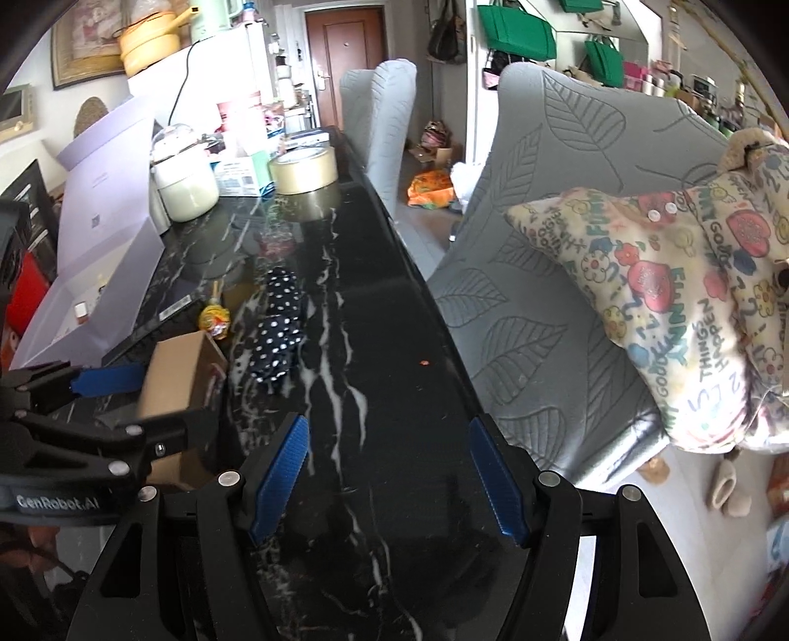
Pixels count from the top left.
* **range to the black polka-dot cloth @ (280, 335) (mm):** 187
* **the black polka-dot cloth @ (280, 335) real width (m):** 0.03
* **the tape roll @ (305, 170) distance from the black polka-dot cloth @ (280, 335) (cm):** 31
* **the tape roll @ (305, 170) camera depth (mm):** 375
